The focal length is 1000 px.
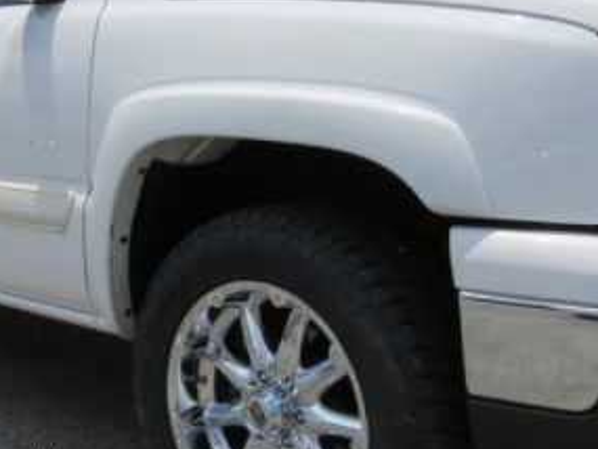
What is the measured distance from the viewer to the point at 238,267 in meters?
2.25

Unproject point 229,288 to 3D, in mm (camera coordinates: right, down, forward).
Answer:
(-159, 147, 2298)

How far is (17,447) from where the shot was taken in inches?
129

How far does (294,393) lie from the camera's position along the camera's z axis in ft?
7.34

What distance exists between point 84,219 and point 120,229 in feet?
0.37

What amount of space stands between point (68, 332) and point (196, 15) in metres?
2.74

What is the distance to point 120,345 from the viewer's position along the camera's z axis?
4.60 meters

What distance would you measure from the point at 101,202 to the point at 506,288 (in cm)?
114

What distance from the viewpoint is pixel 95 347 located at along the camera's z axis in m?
4.52

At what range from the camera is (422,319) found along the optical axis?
80.0 inches

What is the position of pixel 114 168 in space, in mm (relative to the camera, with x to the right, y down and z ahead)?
(-458, -138, 2477)

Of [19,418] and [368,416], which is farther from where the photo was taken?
[19,418]

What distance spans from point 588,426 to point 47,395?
2.51 meters

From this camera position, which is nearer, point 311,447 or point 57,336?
point 311,447

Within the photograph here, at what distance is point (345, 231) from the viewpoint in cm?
215

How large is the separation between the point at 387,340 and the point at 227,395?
1.93 ft

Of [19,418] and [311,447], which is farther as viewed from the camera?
[19,418]

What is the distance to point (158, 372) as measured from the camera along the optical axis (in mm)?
2447

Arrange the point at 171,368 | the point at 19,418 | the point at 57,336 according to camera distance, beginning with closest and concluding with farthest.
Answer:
1. the point at 171,368
2. the point at 19,418
3. the point at 57,336

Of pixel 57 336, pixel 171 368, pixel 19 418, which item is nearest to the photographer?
pixel 171 368

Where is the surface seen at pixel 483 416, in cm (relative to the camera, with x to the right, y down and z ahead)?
(35, 37, 193)

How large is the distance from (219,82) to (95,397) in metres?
1.94

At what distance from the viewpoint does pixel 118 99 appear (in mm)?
2488
